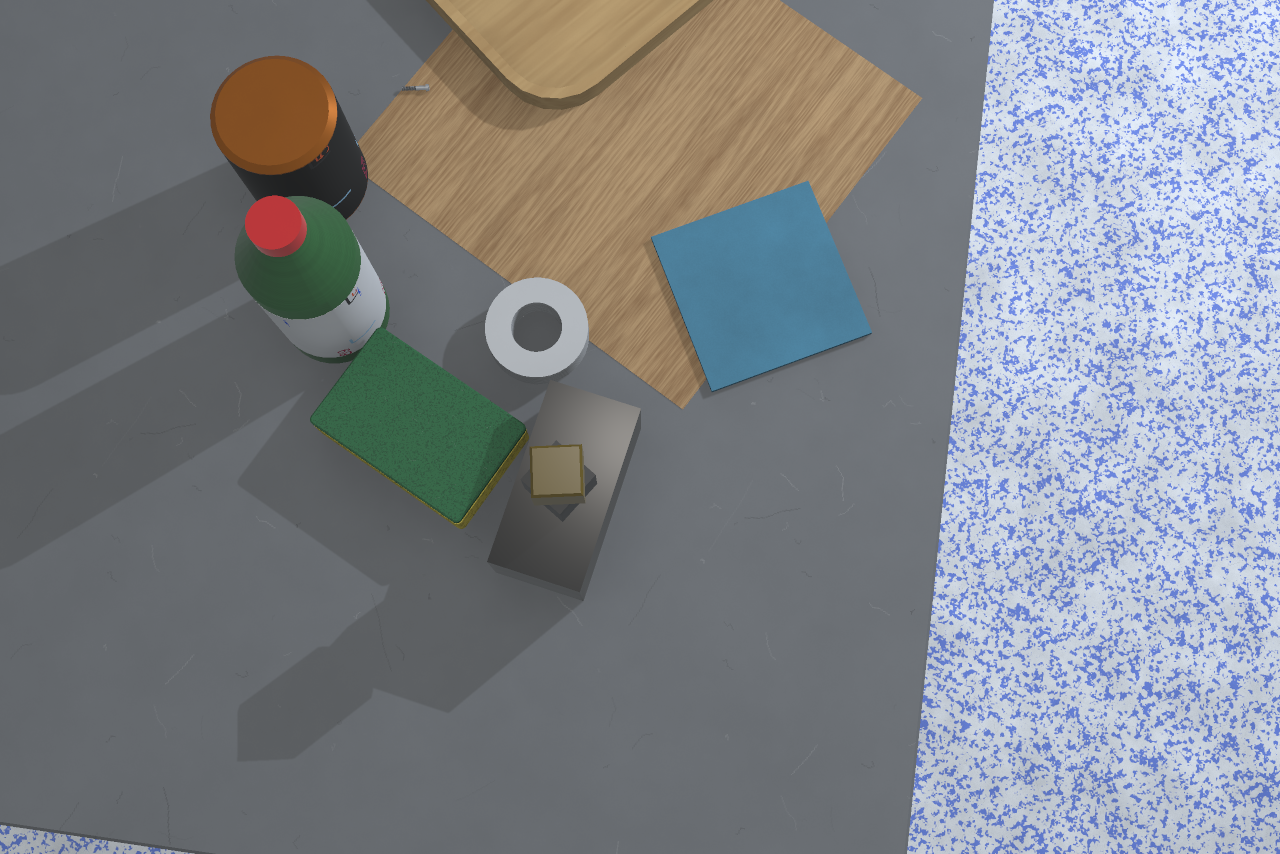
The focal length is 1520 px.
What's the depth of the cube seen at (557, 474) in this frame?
roughly 83.2 centimeters
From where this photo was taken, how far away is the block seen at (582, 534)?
roughly 88.5 centimeters
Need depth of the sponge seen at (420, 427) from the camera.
roughly 92.3 centimeters
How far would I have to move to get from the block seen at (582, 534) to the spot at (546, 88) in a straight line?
roughly 29.9 centimeters
